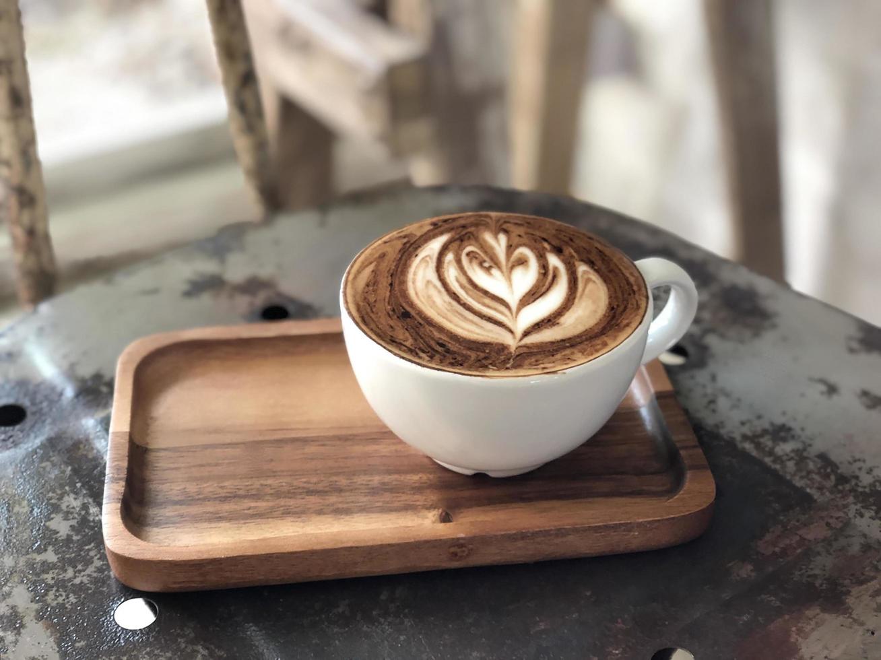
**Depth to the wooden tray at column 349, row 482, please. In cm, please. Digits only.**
54.1

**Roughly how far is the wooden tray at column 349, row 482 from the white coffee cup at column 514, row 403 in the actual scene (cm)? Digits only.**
8.6

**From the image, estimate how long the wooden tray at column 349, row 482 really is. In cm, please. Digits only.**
22.6

